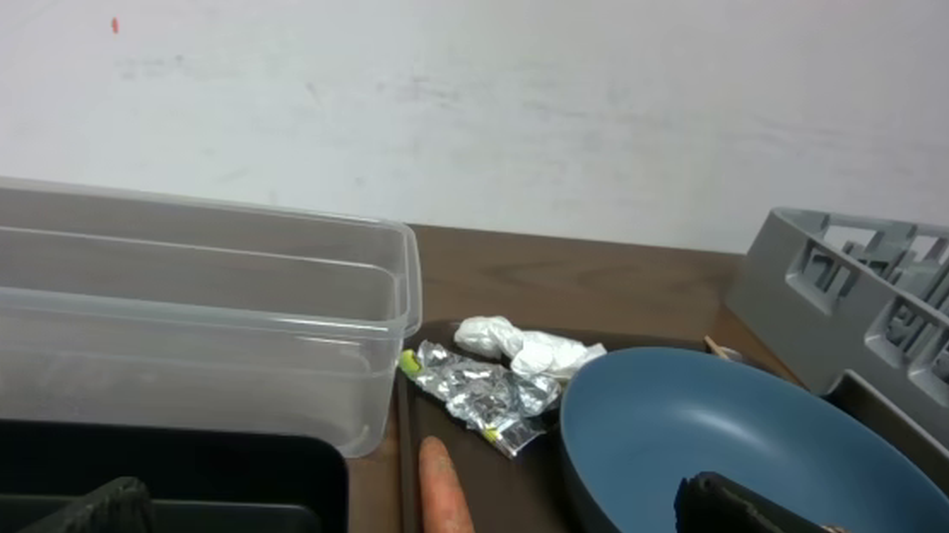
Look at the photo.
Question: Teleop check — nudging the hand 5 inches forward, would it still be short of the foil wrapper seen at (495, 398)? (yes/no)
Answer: Yes.

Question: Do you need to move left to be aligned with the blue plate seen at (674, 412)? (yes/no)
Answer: No.

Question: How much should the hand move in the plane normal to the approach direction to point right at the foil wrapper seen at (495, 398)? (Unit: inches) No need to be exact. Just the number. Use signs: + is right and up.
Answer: [+2, -5]

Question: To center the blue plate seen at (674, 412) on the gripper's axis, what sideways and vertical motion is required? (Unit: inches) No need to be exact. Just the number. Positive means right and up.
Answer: [+7, -6]

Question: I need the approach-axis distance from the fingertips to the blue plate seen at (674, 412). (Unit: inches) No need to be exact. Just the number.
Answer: 9

